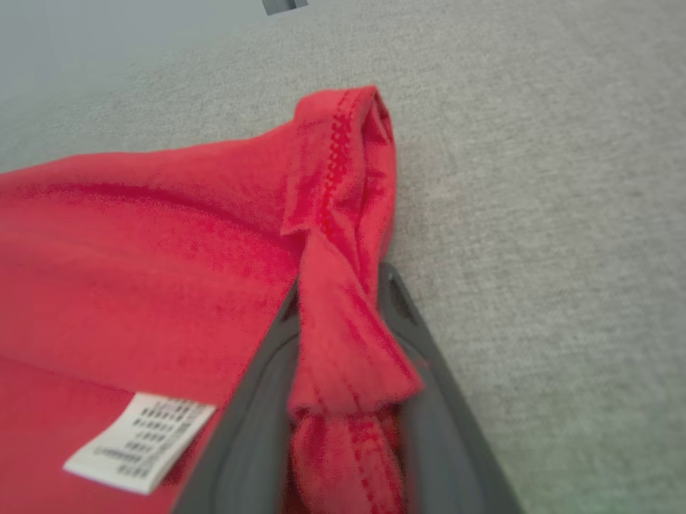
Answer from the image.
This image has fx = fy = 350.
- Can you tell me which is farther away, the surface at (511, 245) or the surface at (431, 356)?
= surface at (511, 245)
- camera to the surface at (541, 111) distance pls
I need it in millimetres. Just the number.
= 115
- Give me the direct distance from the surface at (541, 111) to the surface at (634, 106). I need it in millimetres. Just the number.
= 28
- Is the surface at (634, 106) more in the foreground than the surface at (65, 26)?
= yep
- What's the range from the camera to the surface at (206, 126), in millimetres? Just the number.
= 160
